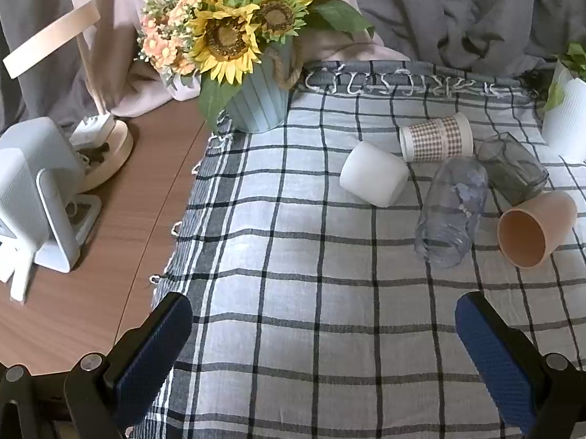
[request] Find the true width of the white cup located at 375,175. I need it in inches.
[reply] Looks like 3.0 in.
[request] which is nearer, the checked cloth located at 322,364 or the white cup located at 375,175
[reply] The checked cloth, by the look of it.
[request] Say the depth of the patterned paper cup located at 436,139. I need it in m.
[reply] Roughly 0.412 m from the viewpoint.
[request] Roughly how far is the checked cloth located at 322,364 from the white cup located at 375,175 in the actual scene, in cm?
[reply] Best guess: 21.5 cm.
